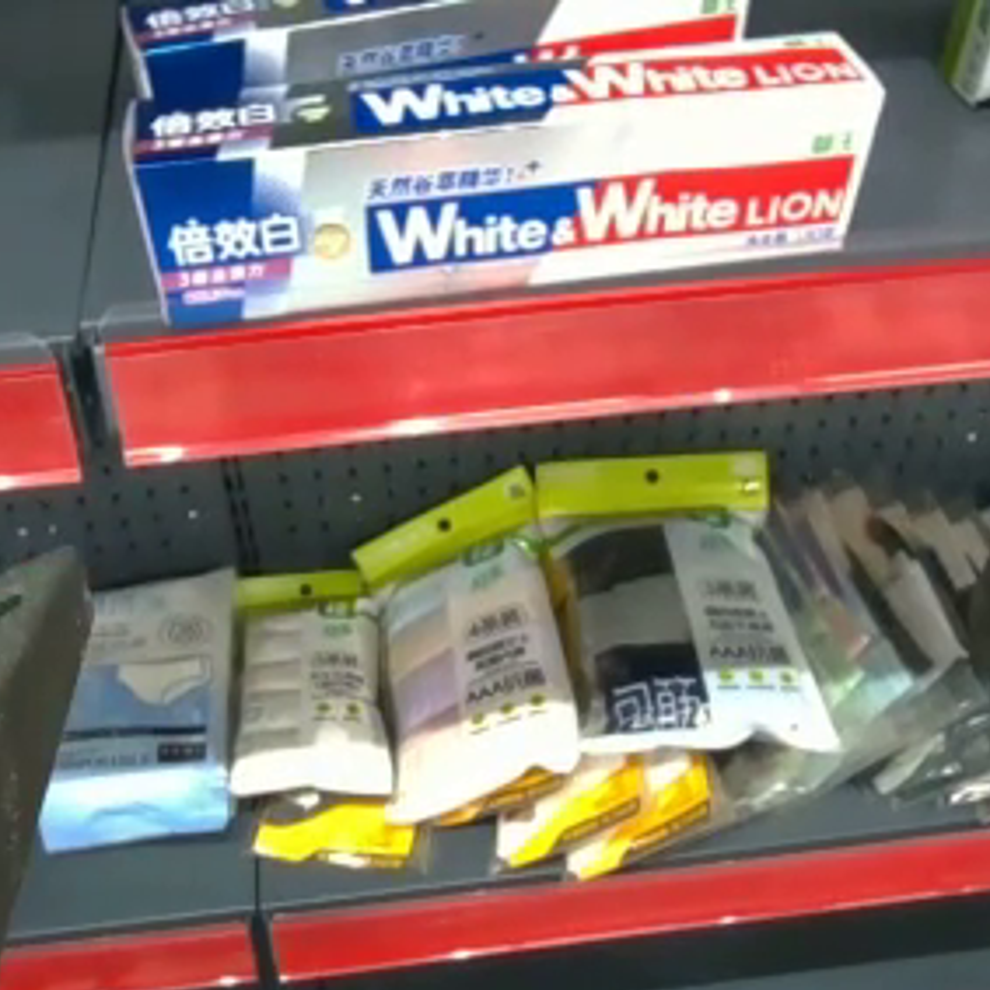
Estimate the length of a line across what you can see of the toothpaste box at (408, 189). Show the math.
True span ≈ 22.3 cm
Opposite edges: (144, 217), (868, 143)
Span in pixels = √((868 - 144)² + (217 - 143)²) = 728 px
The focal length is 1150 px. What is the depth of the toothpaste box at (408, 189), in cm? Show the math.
Distance = focal length × true span / span in pixels = 1150 × 22.3 / 728 = 35.2 cm
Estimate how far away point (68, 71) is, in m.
0.509
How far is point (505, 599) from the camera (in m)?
0.722
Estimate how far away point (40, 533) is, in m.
0.783
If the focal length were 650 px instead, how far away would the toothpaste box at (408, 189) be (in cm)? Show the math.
Distance = focal length × true span / span in pixels = 650 × 22.3 / 728 = 19.9 cm
